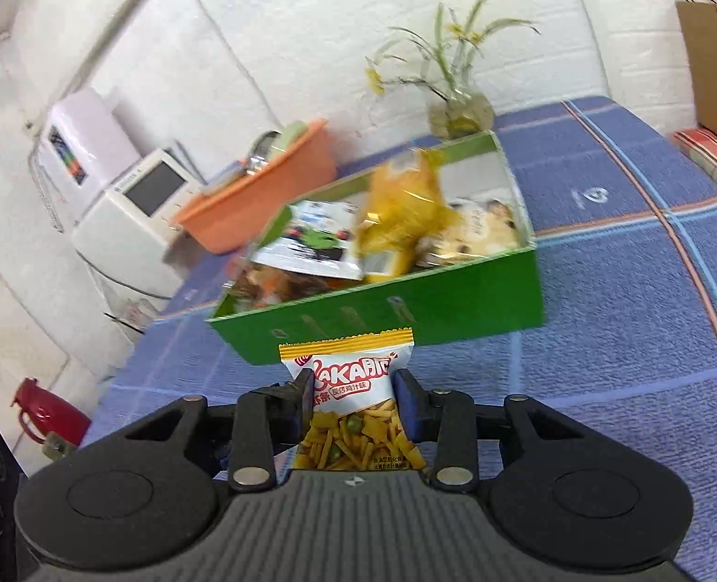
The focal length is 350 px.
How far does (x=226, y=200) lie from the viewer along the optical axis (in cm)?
51.4

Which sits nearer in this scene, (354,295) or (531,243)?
(531,243)

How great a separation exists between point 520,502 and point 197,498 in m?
0.054

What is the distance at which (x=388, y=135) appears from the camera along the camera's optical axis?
644mm

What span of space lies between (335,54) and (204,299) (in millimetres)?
507

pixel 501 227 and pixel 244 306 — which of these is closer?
pixel 501 227

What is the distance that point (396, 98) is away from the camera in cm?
58.4

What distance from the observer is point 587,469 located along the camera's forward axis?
0.162ft

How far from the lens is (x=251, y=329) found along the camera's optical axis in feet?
0.950

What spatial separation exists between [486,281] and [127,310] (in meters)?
0.860

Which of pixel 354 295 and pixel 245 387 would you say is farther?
pixel 245 387

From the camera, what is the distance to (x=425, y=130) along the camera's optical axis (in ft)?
2.025

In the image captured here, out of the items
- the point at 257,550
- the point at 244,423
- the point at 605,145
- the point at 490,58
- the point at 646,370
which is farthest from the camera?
the point at 490,58

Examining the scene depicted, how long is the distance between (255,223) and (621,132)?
0.580m

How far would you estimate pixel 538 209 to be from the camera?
0.305 metres

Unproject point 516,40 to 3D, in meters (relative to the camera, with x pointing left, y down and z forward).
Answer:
(-0.273, -0.432, 0.435)

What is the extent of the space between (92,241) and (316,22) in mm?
819

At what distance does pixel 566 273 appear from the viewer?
0.235 meters

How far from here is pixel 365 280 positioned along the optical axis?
9.69 inches

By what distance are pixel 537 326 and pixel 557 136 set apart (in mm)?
338

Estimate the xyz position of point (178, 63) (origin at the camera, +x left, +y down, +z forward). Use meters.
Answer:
(0.420, -0.534, 0.602)

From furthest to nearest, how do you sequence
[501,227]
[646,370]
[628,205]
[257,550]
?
[628,205] → [501,227] → [646,370] → [257,550]

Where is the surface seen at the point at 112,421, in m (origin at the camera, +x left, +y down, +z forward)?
(0.375, 0.199, 0.403)
